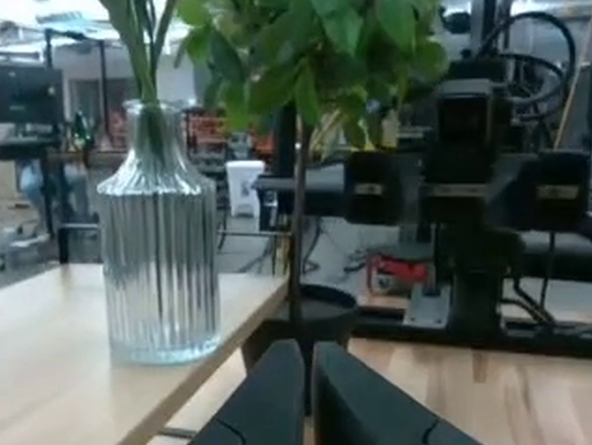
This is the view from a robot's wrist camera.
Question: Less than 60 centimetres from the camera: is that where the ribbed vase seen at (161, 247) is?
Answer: yes

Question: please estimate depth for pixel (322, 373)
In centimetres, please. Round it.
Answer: 9 centimetres

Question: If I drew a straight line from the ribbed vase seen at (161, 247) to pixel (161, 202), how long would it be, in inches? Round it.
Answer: 1 inch

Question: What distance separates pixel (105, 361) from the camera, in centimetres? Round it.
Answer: 32 centimetres

